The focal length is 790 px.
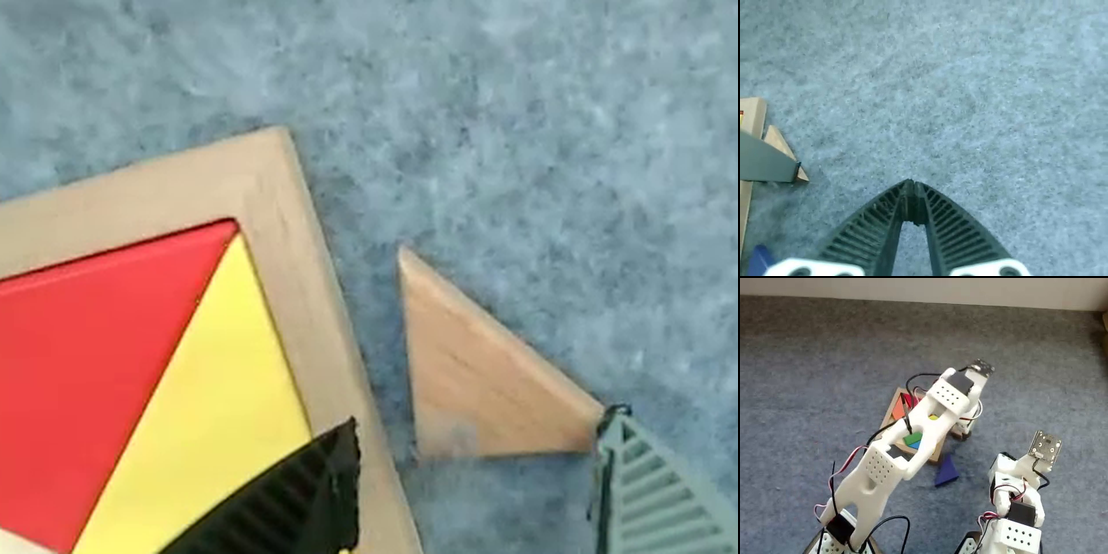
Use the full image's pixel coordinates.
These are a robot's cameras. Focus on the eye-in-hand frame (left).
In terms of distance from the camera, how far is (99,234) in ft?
0.388

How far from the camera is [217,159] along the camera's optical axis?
0.114 metres

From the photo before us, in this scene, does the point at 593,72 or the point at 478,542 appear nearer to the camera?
the point at 593,72

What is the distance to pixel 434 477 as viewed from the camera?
5.44 inches

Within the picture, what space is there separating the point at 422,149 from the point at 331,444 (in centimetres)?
4.7

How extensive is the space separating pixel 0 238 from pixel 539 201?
8.0cm

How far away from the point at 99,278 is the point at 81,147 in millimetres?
20

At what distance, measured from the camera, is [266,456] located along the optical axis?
0.420 feet

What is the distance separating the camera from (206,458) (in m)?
0.129

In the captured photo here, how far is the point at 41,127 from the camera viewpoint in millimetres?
123

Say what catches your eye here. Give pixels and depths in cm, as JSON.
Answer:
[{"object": "tray", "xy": [294, 226], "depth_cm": 11.7}]

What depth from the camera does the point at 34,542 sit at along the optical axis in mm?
136

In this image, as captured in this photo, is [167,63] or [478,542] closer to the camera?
[167,63]

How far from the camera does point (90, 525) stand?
0.135 meters

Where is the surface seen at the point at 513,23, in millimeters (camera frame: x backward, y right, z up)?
(-113, 20, 35)

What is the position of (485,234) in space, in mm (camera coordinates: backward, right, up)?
(-123, 18, 7)

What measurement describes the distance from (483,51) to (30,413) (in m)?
0.090
